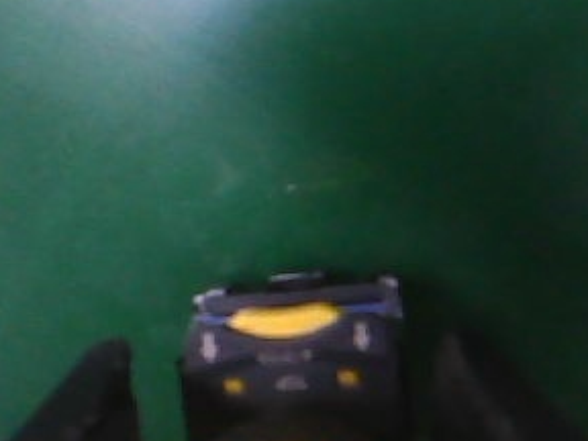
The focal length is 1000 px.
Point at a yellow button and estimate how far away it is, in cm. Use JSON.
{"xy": [290, 319], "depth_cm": 11.8}
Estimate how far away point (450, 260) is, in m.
0.161
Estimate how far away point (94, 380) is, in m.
0.100
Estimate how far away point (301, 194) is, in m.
0.161
